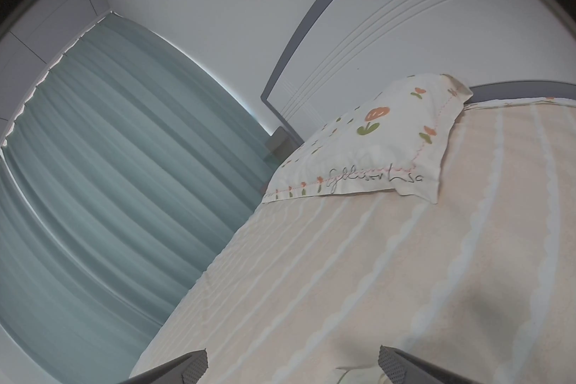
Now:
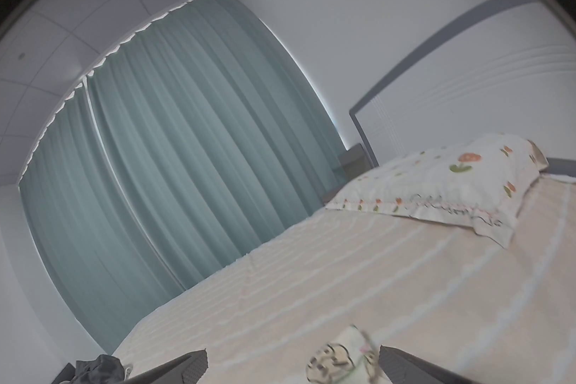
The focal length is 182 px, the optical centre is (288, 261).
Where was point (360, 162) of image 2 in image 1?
[287, 145]
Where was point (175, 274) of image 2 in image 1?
[145, 313]
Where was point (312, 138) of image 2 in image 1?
[233, 135]
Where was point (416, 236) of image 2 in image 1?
[341, 214]
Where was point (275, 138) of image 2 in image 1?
[196, 147]
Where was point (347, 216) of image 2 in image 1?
[281, 206]
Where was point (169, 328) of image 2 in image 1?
hidden
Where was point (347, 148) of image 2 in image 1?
[271, 134]
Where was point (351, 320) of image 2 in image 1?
[289, 328]
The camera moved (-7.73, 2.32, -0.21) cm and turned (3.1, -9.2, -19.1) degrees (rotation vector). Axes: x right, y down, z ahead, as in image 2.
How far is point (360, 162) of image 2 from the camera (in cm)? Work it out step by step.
Match in image 1: (287, 145)
Lens distortion: too large to triangulate
Depth by eye ≈ 103.5 cm
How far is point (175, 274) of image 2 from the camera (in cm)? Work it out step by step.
Match in image 1: (145, 313)
Lens distortion: too large to triangulate
Depth by eye ≈ 132.7 cm
